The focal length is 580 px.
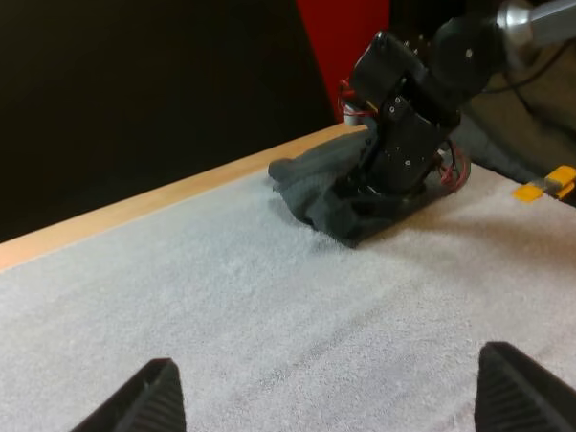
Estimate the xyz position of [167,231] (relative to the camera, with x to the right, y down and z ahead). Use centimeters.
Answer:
(-11.2, 1.4, 54.6)

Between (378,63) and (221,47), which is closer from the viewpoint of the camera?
(378,63)

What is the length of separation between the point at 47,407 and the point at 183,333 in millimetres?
102

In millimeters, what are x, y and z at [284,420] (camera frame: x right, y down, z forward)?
(-2, 132, 374)

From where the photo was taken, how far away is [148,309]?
18.11 inches

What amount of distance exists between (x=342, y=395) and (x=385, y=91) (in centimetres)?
22.9

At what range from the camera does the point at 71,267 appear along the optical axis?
0.50 meters

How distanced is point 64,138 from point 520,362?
68.7 centimetres

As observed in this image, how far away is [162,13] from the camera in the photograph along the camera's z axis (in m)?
0.70

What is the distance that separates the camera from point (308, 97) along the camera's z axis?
903 millimetres

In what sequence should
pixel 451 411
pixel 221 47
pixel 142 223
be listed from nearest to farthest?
pixel 451 411, pixel 142 223, pixel 221 47

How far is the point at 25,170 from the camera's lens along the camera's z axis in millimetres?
689

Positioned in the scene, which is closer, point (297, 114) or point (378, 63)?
point (378, 63)

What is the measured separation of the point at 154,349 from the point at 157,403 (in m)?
0.35

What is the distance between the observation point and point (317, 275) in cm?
49.2

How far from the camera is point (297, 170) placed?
0.56 metres

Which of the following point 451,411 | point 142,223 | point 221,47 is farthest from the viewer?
point 221,47

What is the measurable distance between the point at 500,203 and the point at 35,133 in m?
0.52

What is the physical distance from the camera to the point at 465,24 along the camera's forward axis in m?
0.41

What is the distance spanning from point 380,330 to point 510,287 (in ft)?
0.40

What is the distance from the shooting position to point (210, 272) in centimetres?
49.7

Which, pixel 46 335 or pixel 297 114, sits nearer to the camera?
pixel 46 335

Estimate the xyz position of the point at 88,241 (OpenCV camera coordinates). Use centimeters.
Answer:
(-18.0, 2.3, 53.2)
